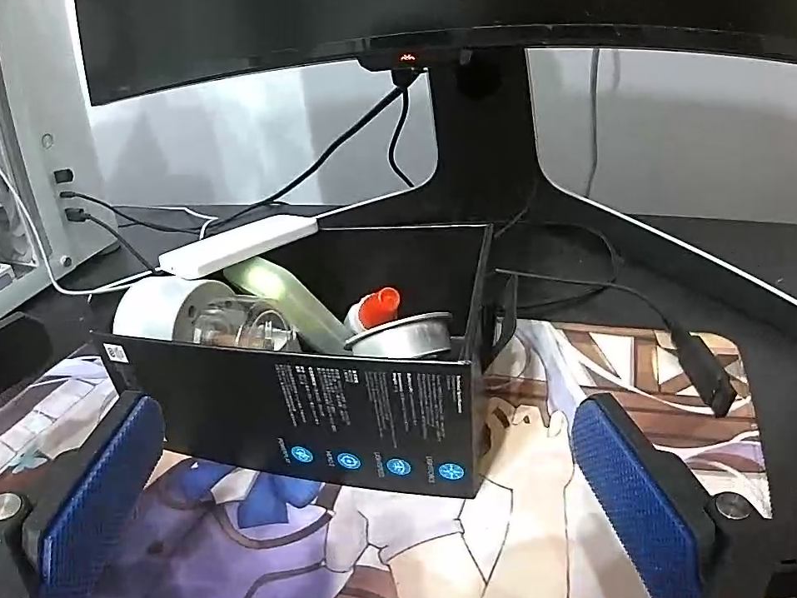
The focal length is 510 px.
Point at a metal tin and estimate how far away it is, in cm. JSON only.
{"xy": [416, 336], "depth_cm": 23.2}
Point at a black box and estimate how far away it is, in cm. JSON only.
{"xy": [402, 426], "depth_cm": 18.2}
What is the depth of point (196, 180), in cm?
84.6
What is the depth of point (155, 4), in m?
0.329
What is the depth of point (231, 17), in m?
0.308
